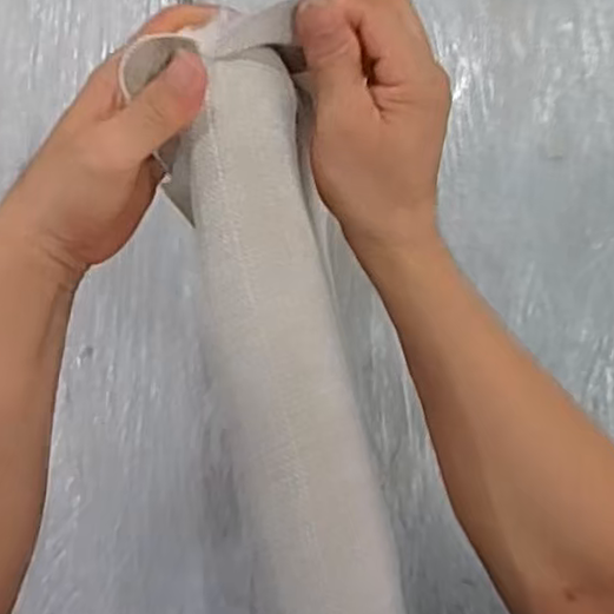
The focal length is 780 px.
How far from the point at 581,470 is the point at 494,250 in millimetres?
420

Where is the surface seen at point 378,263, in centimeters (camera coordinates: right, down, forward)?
(3.8, -2.3, 41.5)

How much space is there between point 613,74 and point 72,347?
617mm

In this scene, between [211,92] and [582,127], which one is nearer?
[211,92]

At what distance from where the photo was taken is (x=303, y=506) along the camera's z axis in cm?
35.3

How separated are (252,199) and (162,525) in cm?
53.6

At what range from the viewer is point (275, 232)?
380 mm

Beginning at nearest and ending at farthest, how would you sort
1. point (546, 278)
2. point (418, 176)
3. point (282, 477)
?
point (282, 477)
point (418, 176)
point (546, 278)

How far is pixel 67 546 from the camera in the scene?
81.0cm

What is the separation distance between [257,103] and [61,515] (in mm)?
575

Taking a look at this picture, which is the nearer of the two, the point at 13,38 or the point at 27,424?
the point at 27,424

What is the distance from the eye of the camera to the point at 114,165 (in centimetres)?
37.2

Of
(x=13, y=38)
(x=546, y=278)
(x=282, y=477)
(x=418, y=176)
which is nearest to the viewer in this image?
(x=282, y=477)

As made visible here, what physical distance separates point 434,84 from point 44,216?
0.657 feet

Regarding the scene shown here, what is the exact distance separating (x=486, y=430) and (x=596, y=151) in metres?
0.476

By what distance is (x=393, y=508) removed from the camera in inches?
30.51

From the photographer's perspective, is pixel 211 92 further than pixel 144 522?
No

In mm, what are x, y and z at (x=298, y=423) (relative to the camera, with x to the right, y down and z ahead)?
(-4, 54, 359)

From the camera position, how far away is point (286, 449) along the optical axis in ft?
1.165

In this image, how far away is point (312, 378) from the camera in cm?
37.4

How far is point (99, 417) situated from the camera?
2.693 ft

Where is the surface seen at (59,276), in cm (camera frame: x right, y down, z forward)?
(-12.7, -1.5, 40.6)

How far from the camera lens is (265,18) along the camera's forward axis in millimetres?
381
